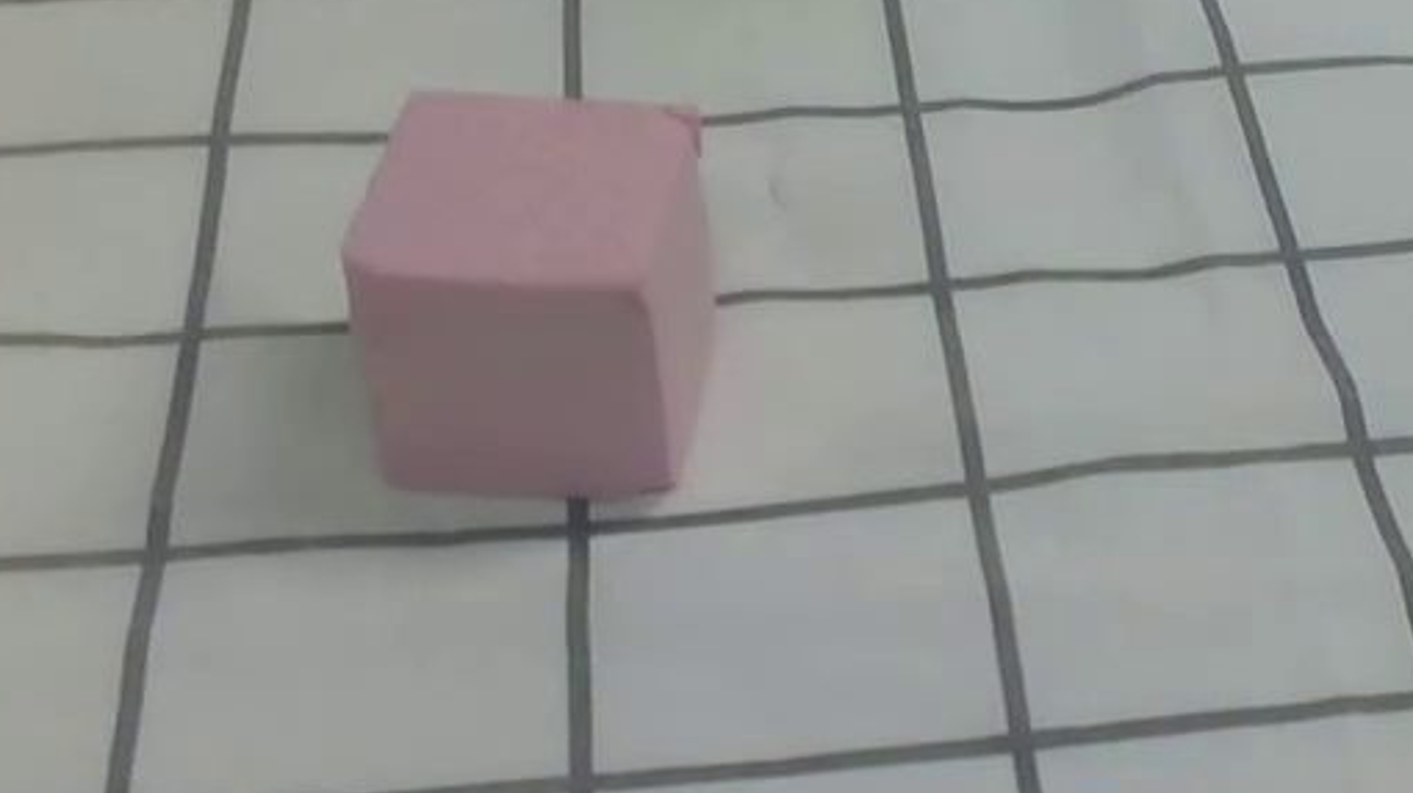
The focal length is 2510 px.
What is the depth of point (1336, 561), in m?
0.296
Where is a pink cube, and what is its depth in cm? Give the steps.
Location: (525, 239)
Edge pixels: (521, 493), (535, 100)
Apparent span = √((535 - 521)² + (493 - 100)²) = 393 px
True span ≈ 4.7 cm
Depth = focal length × true span / apparent span = 2510 × 4.7 / 393 = 30.0 cm
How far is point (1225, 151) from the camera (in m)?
0.355
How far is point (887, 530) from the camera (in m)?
0.300
